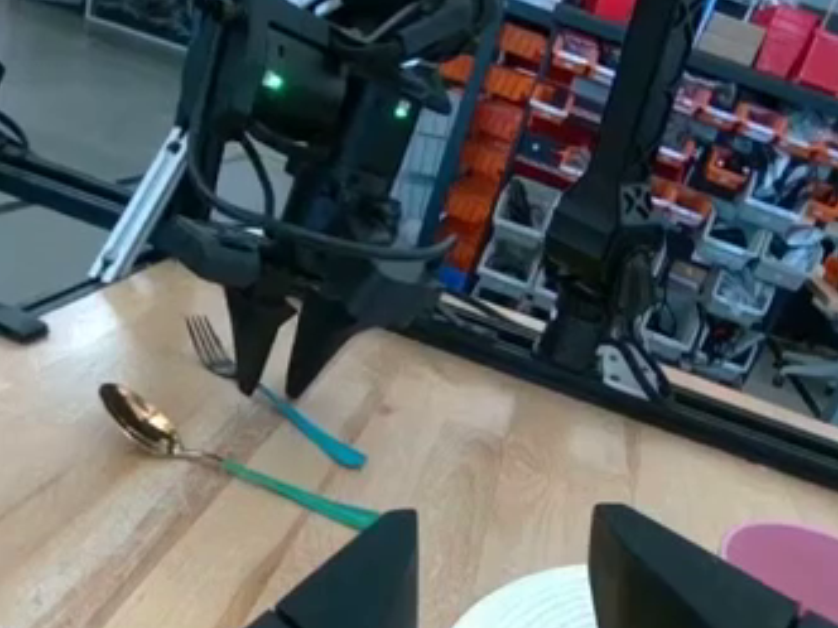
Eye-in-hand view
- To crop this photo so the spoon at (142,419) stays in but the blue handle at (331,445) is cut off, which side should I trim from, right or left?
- Right.
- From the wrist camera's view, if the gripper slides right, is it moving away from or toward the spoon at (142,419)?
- Away from.
